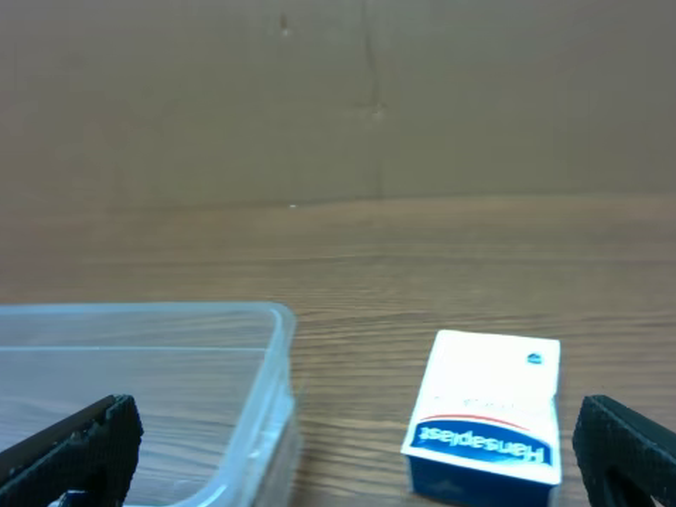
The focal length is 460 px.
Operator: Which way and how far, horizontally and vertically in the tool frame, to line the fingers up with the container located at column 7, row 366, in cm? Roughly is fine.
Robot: The gripper should go 25 centimeters left and 14 centimeters down.
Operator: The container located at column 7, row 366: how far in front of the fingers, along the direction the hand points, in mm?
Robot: Approximately 192 millimeters.
